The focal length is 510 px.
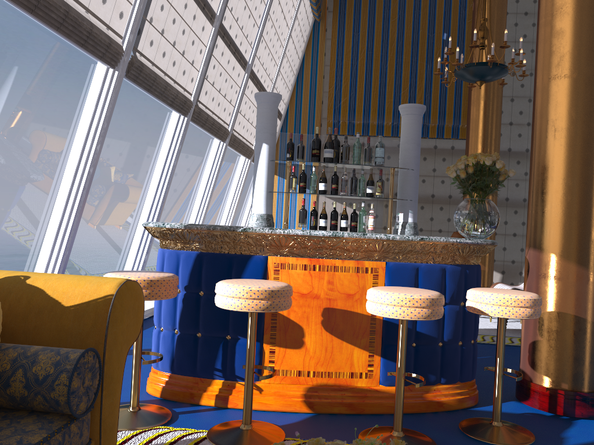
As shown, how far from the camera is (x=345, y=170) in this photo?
4247 mm

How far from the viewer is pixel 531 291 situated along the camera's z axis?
11.0ft

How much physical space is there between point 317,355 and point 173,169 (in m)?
3.00

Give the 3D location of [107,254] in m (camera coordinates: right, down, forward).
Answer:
(-9.64, 1.28, 24.74)

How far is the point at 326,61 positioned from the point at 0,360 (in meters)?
8.93

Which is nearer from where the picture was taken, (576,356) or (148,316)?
(576,356)

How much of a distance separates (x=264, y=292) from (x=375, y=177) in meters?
2.26

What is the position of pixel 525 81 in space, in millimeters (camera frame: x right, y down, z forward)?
(3930, -2656, 9315)

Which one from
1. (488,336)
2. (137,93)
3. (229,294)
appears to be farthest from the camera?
(137,93)

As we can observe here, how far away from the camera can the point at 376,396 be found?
3037 millimetres

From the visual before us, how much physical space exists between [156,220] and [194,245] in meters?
2.38

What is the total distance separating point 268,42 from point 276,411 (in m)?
5.72

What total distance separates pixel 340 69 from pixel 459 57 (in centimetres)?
215

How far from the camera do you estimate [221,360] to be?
302 cm

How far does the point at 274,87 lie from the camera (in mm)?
8280

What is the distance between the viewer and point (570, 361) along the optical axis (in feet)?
10.3

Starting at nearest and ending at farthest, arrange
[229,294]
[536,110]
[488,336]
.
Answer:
[229,294] < [536,110] < [488,336]

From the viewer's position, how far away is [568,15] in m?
3.21

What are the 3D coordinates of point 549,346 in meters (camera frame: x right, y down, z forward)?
(1.50, 0.74, 3.21)

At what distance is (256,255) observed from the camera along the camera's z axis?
3030 mm

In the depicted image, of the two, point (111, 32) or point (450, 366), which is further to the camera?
point (111, 32)

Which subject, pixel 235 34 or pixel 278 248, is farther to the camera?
pixel 235 34

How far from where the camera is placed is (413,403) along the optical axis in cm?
307
